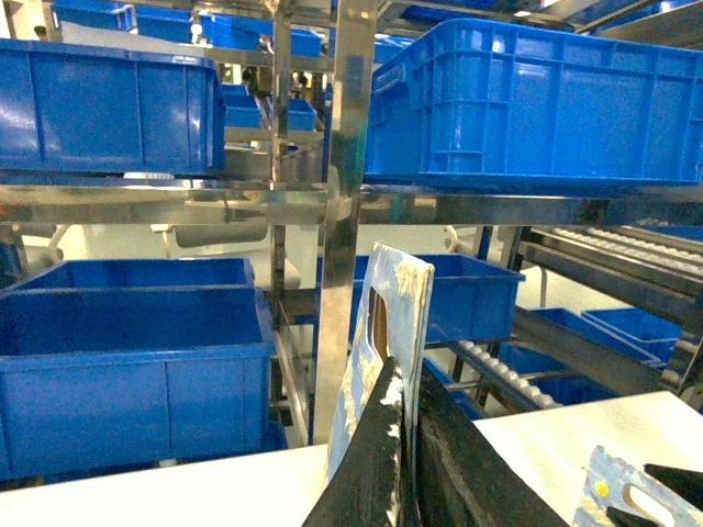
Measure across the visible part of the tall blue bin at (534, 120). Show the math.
Real size ≈ 17.2 cm
Edge pixels: (534, 29), (534, 183)
Size in the image = 183 - 29 = 154 px
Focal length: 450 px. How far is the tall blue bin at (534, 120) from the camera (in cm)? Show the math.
Distance from the camera = focal length × real size / size in the image = 450 × 17.2 / 154 = 50.3 cm
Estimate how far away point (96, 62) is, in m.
0.620
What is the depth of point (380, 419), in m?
0.077
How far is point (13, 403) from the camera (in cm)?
55.6
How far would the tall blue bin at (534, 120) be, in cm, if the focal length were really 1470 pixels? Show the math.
Distance from the camera = focal length × real size / size in the image = 1470 × 17.2 / 154 = 164.2 cm
